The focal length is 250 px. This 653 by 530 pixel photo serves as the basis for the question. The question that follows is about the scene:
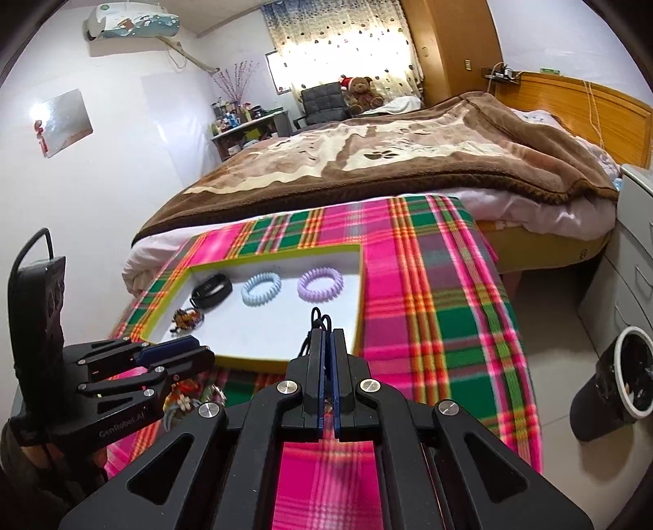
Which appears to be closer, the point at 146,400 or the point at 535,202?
the point at 146,400

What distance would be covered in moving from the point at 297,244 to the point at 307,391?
0.319 meters

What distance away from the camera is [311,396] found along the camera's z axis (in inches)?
3.01

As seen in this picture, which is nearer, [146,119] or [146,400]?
[146,400]

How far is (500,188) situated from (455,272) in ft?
1.185

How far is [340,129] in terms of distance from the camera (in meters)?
1.362

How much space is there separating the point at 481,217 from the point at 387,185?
22.9cm

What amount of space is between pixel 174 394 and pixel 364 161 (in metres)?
0.862

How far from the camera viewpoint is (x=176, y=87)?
1.517m

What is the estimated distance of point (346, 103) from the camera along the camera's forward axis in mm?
2025

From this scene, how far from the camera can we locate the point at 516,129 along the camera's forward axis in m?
0.662

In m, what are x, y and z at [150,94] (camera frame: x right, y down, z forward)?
(-1.409, -1.451, 1.260)

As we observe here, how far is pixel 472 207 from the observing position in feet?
1.541

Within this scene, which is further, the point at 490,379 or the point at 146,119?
the point at 146,119

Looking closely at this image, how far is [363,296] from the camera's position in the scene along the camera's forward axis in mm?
249

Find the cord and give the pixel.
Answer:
(316, 321)

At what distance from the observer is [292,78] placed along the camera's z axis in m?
2.022

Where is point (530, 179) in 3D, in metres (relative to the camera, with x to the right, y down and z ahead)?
(0.487, -0.223, 0.414)
